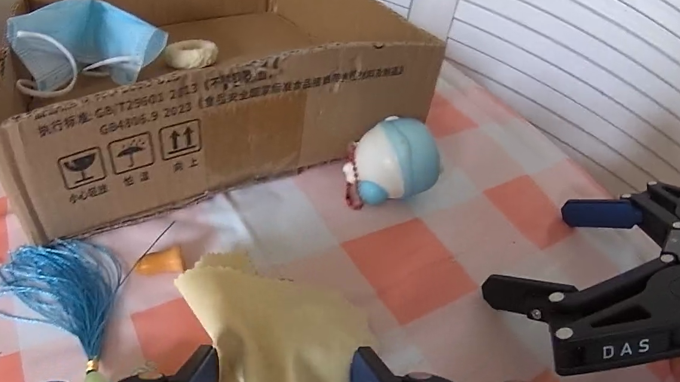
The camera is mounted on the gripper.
A grasp on the round blue-and-white toy requires a jaw opening of about 2.1 in.
Of the cardboard box and the blue face mask, the more distant from the viewpoint is the blue face mask.
The image puts the round blue-and-white toy at a depth of 8.9 in.
